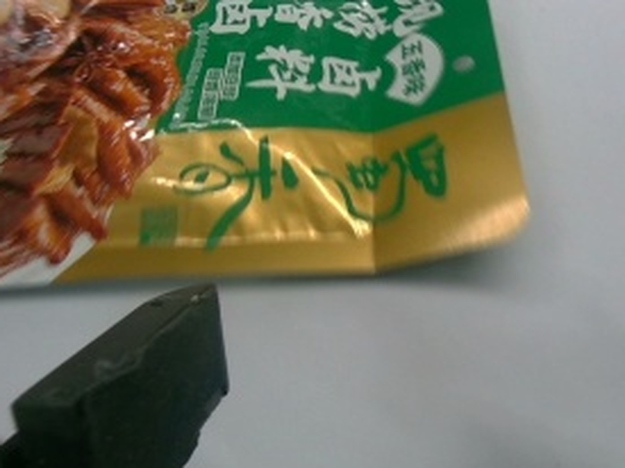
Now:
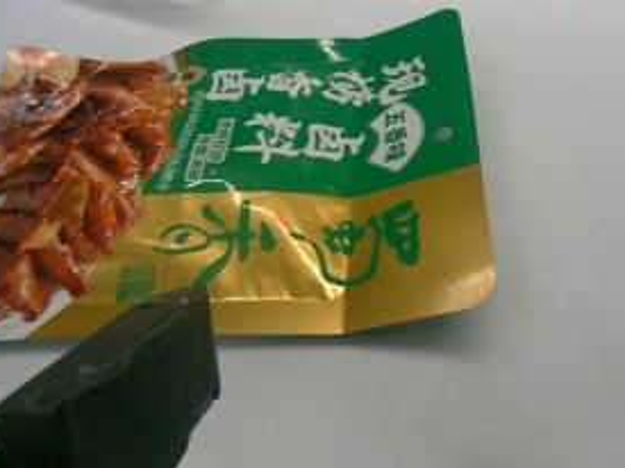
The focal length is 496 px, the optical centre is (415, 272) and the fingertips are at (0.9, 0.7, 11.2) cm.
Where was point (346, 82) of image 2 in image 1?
[357, 12]
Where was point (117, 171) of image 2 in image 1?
[125, 110]
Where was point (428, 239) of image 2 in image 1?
[455, 172]
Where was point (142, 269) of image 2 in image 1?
[162, 210]
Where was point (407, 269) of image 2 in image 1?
[436, 203]
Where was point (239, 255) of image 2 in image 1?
[262, 194]
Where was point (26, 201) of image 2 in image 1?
[33, 143]
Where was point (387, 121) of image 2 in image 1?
[403, 53]
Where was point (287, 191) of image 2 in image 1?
[306, 128]
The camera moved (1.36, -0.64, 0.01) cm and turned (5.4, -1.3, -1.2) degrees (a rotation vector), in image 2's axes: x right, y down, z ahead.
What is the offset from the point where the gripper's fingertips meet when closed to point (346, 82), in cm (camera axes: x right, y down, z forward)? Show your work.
In image 1: (357, 12)
Lens distortion: small
With the camera's turn undone = (357, 12) rotated by (-5.4, 1.3, 1.2) degrees = (375, 68)
Shift in x = 375 - 346 = 29 px
Pixels from centre = 375 - 415 = -40 px
Depth = (focal length * move right - pixels from centre * move ahead) / shift = (496 * 1.36 - (-40) * 0.01) / 29 = (674.56 - (-0.4)) / 29 = 674.96 / 29 = 23.3 cm
Right of the camera = (x - centre x) * depth / focal length = (346 - 415) * 23.3 / 496 = -3.2 cm
Down from the camera = (y - centre y) * depth / focal length = (82 - 272) * 23.3 / 496 = -8.9 cm
Offset = (right, down, depth) - fingertips = (-3.2, -8.9, 23.3) - (0.9, 0.7, 11.2) = (-4.1, -9.6, 12.1) cm
Is that point where the fingertips would close? no
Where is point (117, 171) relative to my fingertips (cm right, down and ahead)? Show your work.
In image 1: (125, 110)
Lens distortion: small
With the camera's turn undone = (125, 110) rotated by (-5.4, 1.3, 1.2) degrees = (150, 156)
Shift in x = 150 - 117 = 33 px
Pixels from centre = 150 - 415 = -265 px
Depth = (focal length * move right - pixels from centre * move ahead) / shift = (496 * 1.36 - (-265) * 0.01) / 33 = (674.56 - (-2.65)) / 33 = 677.21 / 33 = 20.5 cm
Right of the camera = (x - centre x) * depth / focal length = (117 - 415) * 20.5 / 496 = -12.3 cm
Down from the camera = (y - centre y) * depth / focal length = (171 - 272) * 20.5 / 496 = -4.2 cm
Offset = (right, down, depth) - fingertips = (-12.3, -4.2, 20.5) - (0.9, 0.7, 11.2) = (-13.2, -4.9, 9.3) cm
Is that point where the fingertips would close? no
